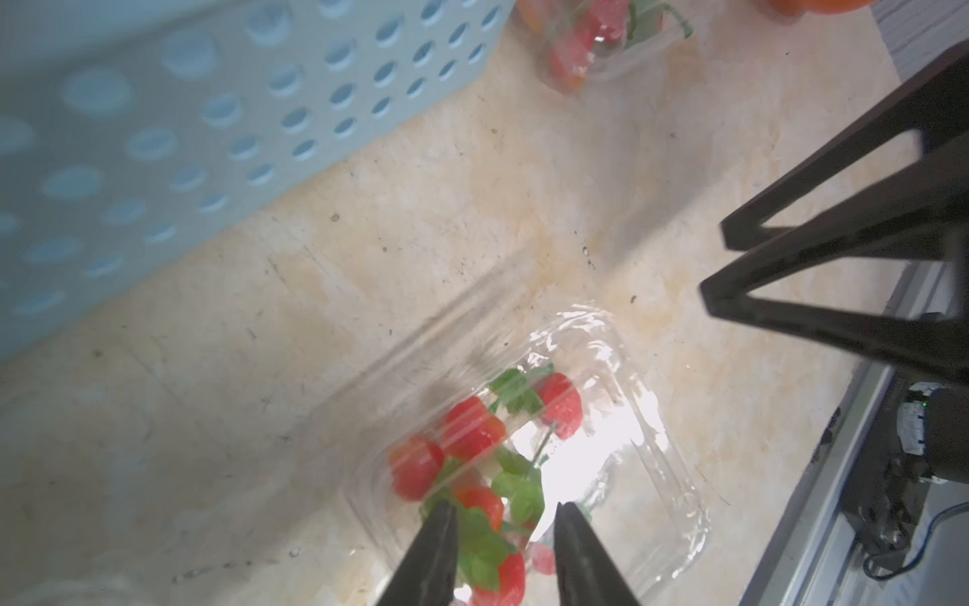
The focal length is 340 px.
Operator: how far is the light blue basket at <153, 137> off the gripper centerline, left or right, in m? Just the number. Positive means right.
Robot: -0.06
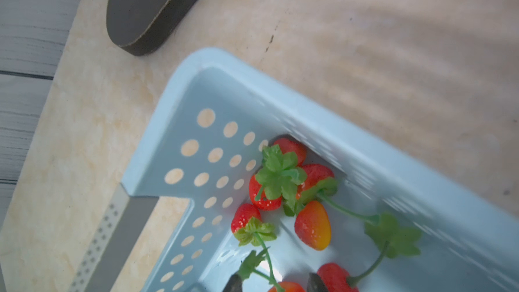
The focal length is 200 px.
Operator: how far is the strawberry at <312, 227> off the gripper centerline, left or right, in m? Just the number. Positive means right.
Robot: 0.02
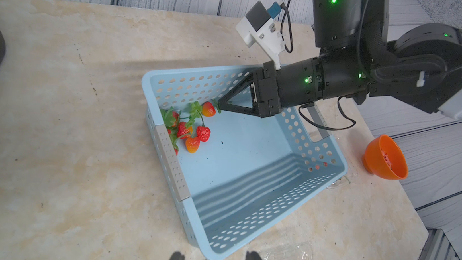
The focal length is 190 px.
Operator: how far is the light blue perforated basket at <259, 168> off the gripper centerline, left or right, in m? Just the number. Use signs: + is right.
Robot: 0.09
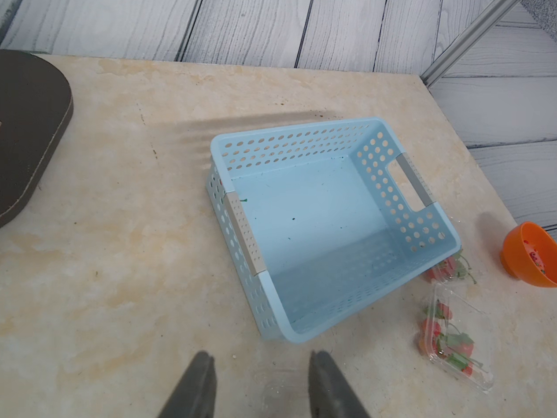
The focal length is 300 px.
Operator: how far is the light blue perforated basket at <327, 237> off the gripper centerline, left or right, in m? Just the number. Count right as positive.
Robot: 0.11
